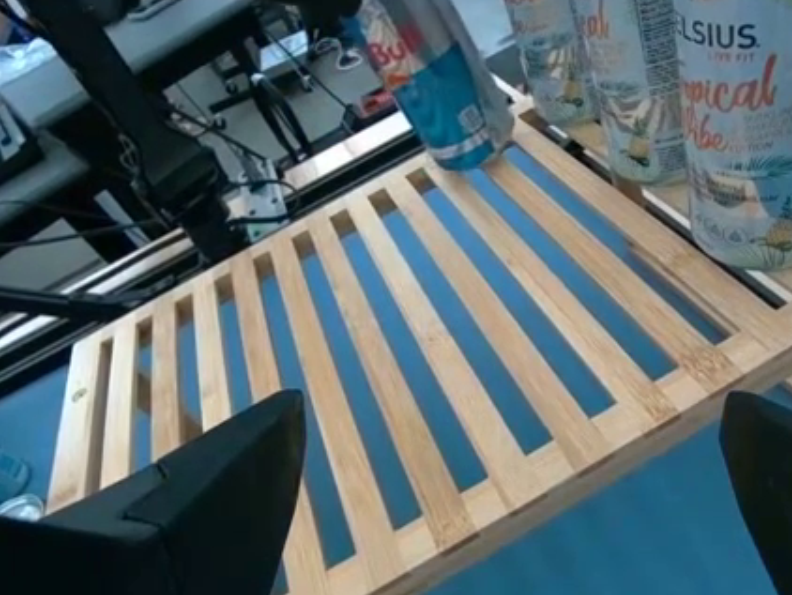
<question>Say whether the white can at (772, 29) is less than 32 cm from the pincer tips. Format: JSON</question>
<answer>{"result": true}</answer>
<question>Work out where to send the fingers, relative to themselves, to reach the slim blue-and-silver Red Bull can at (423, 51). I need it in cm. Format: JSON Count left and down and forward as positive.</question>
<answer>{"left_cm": 3.1, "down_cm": -7.3, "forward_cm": 22.8}</answer>
